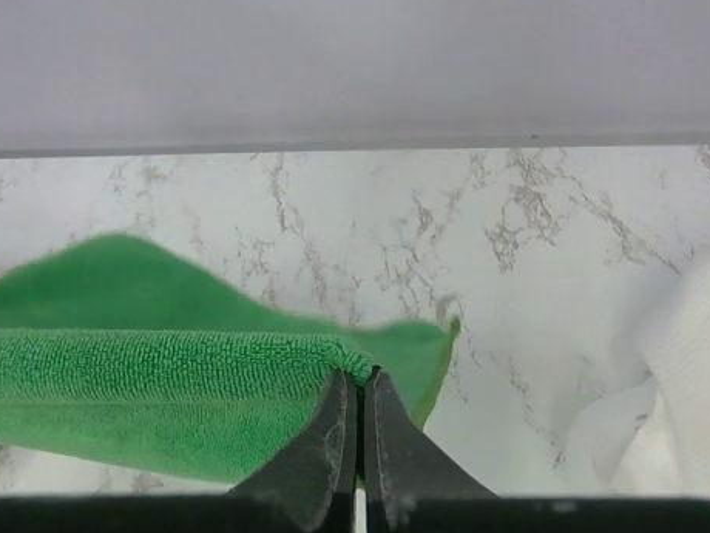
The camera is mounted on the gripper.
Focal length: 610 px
[request] What's the distance from my viewpoint to the surface at [260, 61] in mm?
[reply] 584 mm
[request] what is distance of the surface at [320, 112] to the camera
Give it in mm.
[reply] 632 mm
[request] Find the depth of the surface at [247, 454]. Give it in mm.
[reply] 167 mm
[request] In this picture, how far from the camera is the surface at [340, 444] in mm?
[reply] 97 mm
[request] I want to know how far the surface at [294, 405] is from the camera. Give it in mm.
[reply] 152 mm
